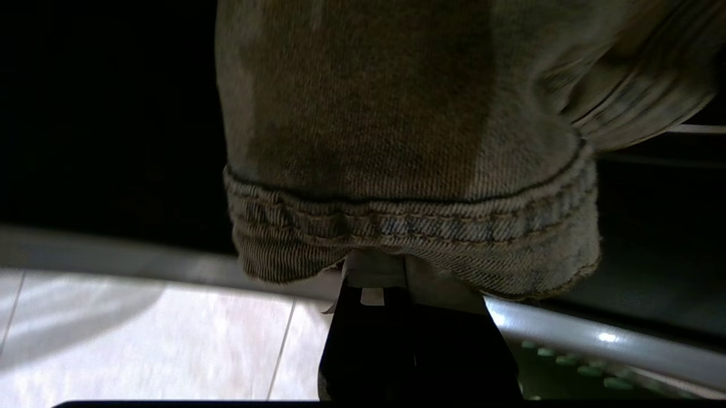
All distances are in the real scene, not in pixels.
Q: Straight-line distance, the point at (84, 354) to the point at (118, 391)?
A: 66 mm
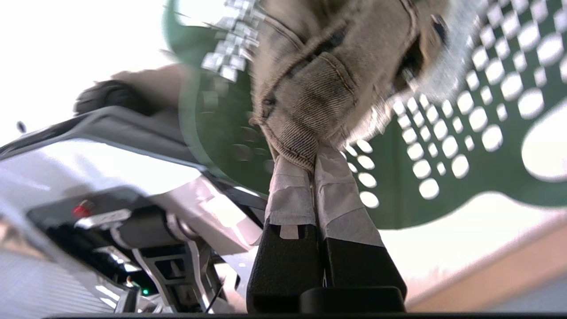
Q: Straight-line distance, the point at (132, 50) to the point at (104, 82)?
A: 103 mm
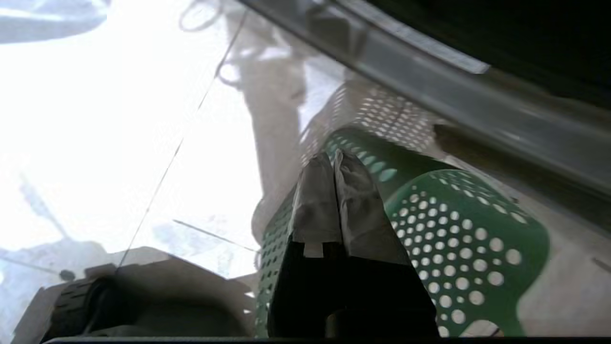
Q: Straight-line distance, the point at (415, 222) to the point at (483, 240)?
A: 142 mm
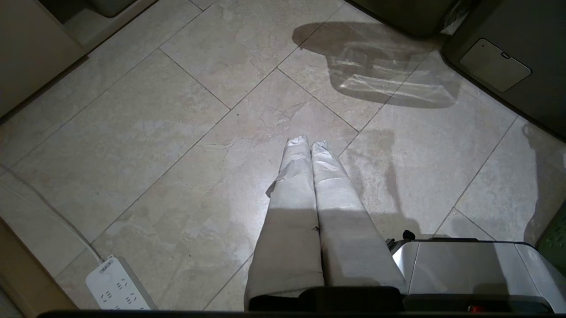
Q: Straight-line distance, the point at (235, 103) to the point at (434, 293)?
A: 696 mm
